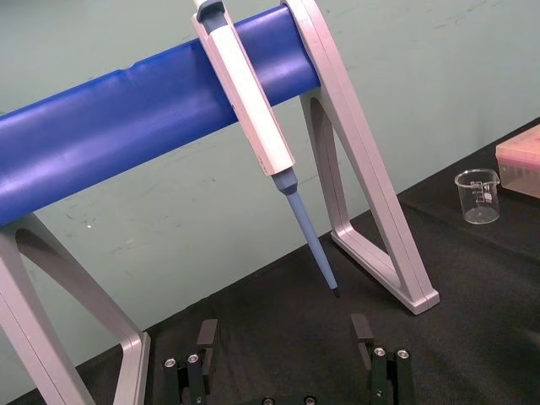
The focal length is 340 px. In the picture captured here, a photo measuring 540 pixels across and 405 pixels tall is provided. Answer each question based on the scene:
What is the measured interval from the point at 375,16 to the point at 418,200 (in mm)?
440

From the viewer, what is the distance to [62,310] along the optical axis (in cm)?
64.4

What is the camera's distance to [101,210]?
610 millimetres

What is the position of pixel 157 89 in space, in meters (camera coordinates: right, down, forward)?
(-0.084, -0.083, 0.243)

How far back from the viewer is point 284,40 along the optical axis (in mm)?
248

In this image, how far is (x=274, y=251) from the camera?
0.729 metres

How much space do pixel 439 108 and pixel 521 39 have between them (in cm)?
25.6

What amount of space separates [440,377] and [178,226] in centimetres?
53.9

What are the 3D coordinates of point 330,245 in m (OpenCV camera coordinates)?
(0.067, 0.051, 0.393)

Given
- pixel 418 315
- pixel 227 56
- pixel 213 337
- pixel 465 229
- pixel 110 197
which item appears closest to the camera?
pixel 213 337

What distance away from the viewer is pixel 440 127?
77.6cm

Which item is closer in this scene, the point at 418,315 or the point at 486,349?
the point at 486,349

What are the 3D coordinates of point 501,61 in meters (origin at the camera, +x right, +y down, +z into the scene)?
(0.535, -0.331, 0.775)

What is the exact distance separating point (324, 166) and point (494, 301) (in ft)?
0.587

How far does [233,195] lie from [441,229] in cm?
41.9

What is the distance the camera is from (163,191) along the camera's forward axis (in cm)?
63.1

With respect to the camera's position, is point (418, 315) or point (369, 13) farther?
point (369, 13)

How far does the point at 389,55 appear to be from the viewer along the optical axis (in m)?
0.683

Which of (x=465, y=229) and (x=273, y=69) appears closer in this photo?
(x=273, y=69)

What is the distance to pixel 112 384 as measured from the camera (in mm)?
346

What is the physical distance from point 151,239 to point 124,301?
14.6cm

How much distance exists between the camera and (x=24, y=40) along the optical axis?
0.513 m

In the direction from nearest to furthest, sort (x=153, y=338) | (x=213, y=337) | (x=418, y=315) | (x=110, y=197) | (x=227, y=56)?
(x=213, y=337)
(x=227, y=56)
(x=418, y=315)
(x=153, y=338)
(x=110, y=197)
